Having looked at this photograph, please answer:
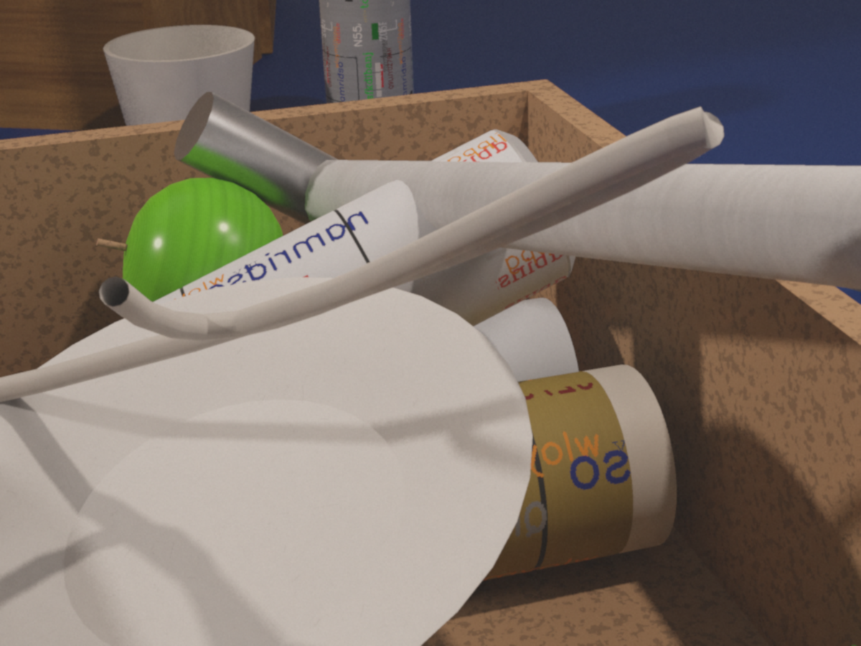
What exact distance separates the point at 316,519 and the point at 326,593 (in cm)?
2.5

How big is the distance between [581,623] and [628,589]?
2.4cm

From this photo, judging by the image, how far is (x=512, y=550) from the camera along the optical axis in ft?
1.43

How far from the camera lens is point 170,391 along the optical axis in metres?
0.41

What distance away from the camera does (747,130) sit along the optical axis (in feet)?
2.96

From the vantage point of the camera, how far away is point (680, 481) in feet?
1.56

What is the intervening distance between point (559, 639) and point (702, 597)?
0.05 metres

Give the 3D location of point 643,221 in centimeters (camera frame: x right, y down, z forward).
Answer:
(5.0, -2.4, 32.3)

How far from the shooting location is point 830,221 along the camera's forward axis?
10.66 inches

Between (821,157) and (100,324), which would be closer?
(100,324)

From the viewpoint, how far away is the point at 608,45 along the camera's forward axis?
111.4 centimetres

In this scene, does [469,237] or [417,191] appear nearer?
[469,237]

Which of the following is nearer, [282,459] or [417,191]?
[282,459]

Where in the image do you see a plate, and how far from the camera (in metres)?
[264,482], 0.375 metres

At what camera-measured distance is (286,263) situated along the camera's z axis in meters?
0.42

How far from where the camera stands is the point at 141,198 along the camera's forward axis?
544 millimetres

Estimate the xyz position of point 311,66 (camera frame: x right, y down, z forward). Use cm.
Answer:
(-9.3, -20.0, 108.6)

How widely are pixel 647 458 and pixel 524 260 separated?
7.5cm
